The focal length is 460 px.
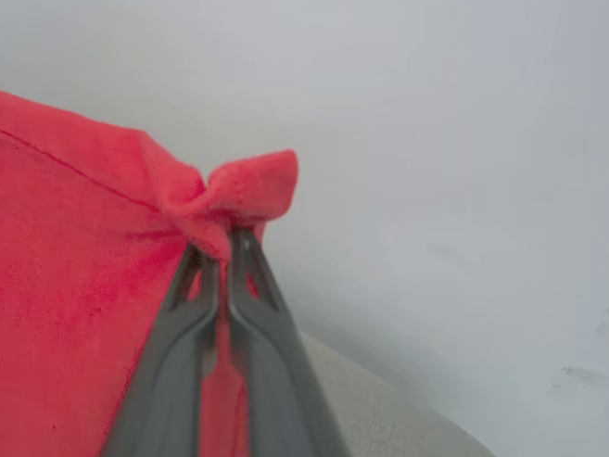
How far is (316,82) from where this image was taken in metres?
0.43

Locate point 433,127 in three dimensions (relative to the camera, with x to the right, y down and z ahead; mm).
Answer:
(110, -90, 425)

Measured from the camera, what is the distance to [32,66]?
52.0 cm

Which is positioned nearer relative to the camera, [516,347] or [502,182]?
[502,182]

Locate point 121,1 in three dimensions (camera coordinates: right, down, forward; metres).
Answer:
(-0.184, -0.233, 0.429)

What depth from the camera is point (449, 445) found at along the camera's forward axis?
46.9cm

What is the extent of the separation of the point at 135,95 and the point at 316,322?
38.7 cm

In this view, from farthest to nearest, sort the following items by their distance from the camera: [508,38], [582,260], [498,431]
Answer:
[498,431]
[582,260]
[508,38]

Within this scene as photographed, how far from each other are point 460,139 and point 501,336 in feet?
0.82

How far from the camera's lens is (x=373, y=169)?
1.541 feet

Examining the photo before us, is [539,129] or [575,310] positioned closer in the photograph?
[539,129]

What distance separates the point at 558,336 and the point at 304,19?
416mm

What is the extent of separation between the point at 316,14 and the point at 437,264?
28.8 centimetres

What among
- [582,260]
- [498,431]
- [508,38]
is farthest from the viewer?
[498,431]

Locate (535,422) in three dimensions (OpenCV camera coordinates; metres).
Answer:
(0.285, 0.243, 0.631)

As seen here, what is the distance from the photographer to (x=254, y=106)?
0.46 metres

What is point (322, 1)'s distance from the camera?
1.252ft

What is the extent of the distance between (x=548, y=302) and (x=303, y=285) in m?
0.27

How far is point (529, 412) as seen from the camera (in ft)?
2.05

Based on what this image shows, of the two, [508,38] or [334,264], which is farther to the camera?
[334,264]

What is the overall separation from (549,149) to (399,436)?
0.920ft

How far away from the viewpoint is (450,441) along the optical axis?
475mm

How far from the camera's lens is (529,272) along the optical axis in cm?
49.0
